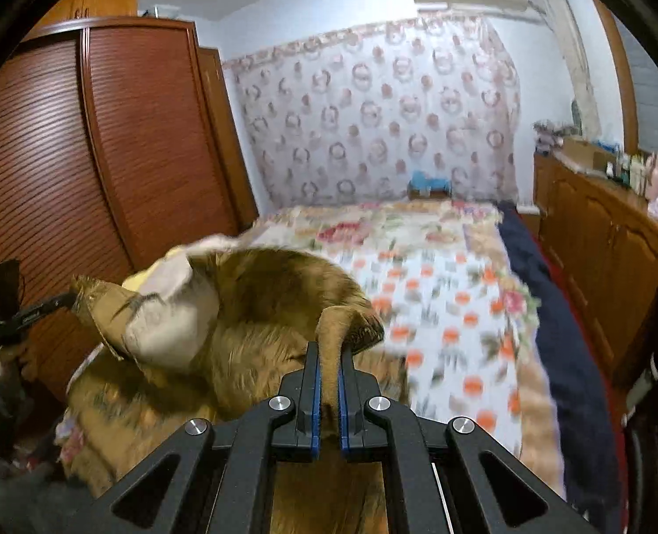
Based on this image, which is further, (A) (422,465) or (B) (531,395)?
(B) (531,395)

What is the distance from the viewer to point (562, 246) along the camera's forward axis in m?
1.247

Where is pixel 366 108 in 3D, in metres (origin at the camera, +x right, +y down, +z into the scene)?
(0.273, -1.179, 1.773)

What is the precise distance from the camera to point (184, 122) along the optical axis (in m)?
1.065

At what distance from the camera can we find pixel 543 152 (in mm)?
1358

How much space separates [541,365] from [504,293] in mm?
272

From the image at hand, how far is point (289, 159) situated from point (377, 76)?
39.43 inches

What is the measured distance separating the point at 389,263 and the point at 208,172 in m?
1.220

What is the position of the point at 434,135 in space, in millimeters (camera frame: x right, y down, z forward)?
(764, -969, 1718)

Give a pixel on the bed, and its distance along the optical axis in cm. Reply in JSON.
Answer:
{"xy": [458, 299], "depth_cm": 32.2}

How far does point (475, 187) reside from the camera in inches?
69.81

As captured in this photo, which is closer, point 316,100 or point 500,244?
point 500,244

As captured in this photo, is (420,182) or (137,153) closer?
(137,153)

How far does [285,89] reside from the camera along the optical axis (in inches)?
72.25

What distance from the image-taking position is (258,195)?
2433mm

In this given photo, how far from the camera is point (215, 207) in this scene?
52.79 inches

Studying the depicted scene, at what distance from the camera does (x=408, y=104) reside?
65.33 inches

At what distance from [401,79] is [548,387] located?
78.50 inches
